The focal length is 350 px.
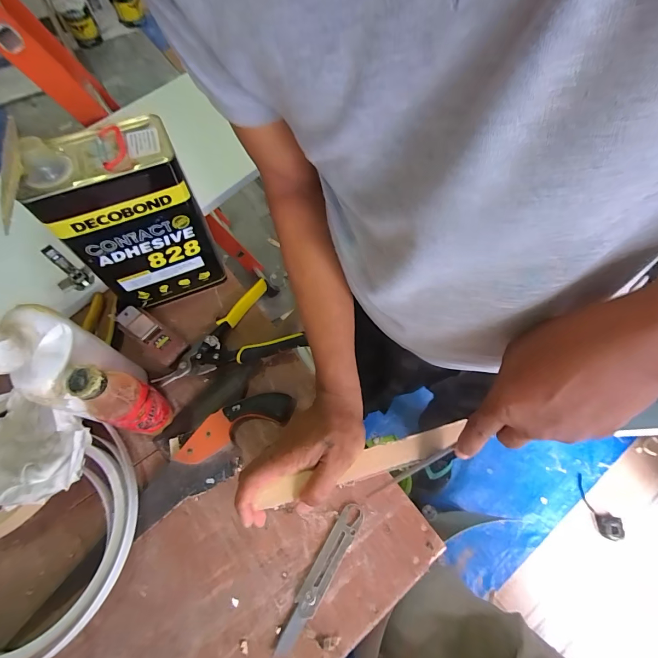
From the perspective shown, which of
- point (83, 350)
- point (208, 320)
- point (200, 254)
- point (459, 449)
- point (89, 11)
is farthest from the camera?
point (89, 11)

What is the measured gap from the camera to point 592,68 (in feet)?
0.416

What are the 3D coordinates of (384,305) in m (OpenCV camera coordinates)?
(0.048, -0.020, 0.300)

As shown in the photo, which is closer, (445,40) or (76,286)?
(445,40)

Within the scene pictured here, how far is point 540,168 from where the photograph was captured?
0.517ft

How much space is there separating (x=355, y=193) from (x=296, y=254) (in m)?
0.127

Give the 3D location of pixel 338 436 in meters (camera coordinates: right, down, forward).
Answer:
(0.009, 0.103, 0.330)

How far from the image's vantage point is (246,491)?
312 mm

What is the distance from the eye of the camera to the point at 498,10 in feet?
0.427

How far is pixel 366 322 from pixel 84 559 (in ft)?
1.485

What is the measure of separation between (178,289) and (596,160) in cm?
53.6

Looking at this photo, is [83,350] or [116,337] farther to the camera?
[116,337]

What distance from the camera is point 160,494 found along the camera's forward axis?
0.449 m

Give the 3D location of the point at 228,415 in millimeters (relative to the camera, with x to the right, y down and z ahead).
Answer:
(-140, 120, 479)

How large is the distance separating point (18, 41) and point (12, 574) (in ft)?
2.619

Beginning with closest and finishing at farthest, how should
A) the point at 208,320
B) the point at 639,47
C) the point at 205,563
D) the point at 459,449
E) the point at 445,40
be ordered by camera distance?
the point at 639,47 < the point at 445,40 < the point at 459,449 < the point at 205,563 < the point at 208,320

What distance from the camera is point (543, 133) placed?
147 millimetres

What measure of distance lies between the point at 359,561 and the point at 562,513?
1.063 metres

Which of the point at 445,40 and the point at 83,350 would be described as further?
the point at 83,350

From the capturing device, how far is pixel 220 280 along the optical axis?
58.6cm

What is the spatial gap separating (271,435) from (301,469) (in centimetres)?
17.2

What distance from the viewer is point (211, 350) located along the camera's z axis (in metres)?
0.508

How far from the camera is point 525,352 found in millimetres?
244
